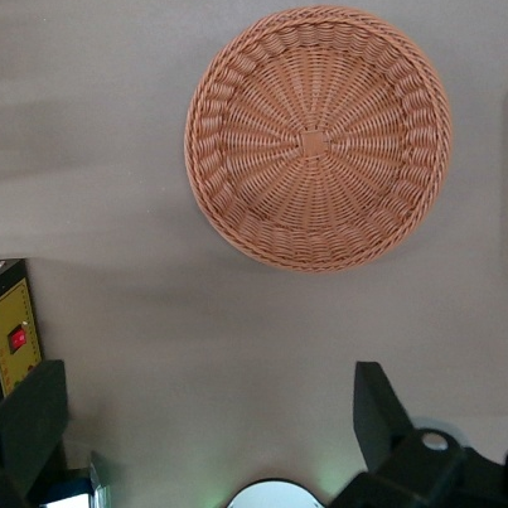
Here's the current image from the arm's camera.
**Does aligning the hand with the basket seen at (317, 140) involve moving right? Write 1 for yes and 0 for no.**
1

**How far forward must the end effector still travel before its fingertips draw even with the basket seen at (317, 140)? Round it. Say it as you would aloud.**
forty-three centimetres

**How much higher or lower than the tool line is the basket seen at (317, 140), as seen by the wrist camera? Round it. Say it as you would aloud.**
seven centimetres up

